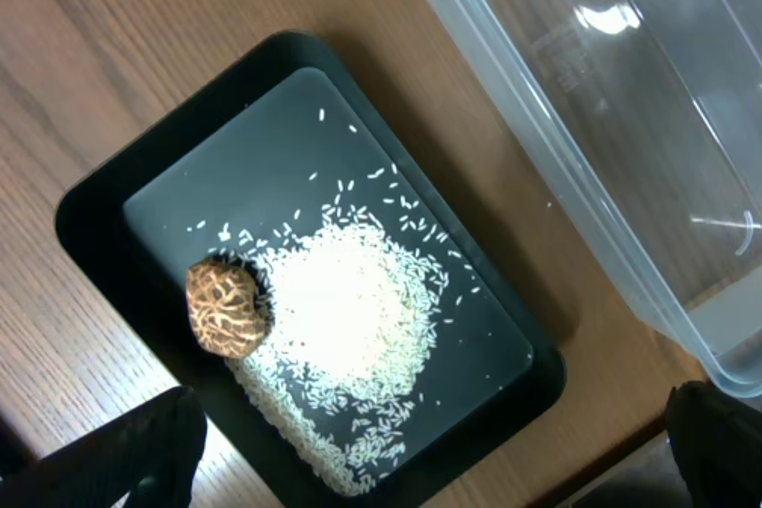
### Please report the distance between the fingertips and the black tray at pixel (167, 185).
~284 mm

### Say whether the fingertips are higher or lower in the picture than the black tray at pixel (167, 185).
lower

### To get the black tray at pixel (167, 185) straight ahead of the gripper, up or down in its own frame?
down

